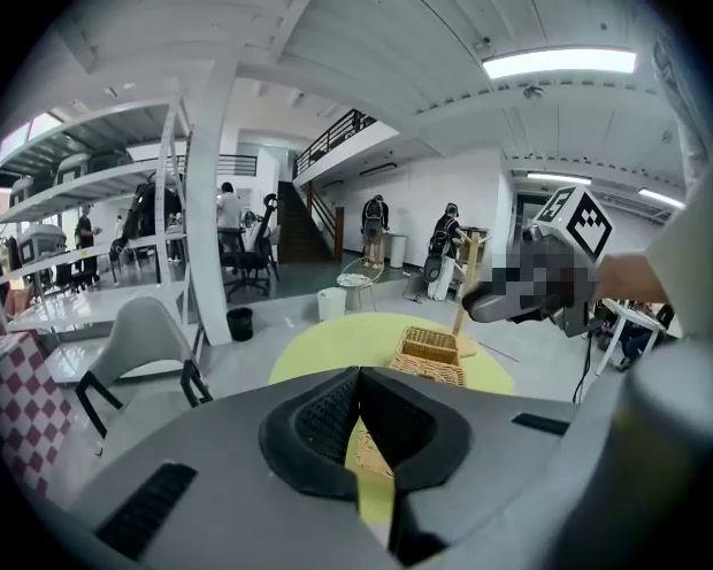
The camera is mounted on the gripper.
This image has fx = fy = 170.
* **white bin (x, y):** (330, 303)
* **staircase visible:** yes
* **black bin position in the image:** (238, 324)
